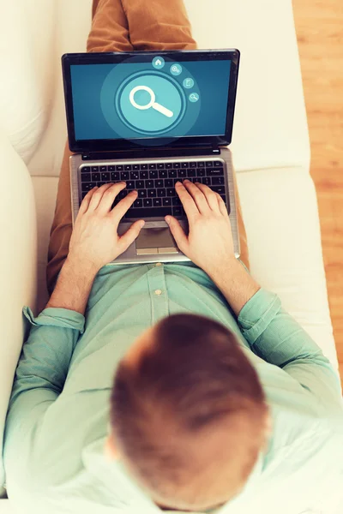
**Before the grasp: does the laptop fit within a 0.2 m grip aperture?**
no

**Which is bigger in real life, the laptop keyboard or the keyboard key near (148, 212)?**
Going with the laptop keyboard.

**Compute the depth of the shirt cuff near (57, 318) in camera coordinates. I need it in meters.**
1.3 m, roughly.

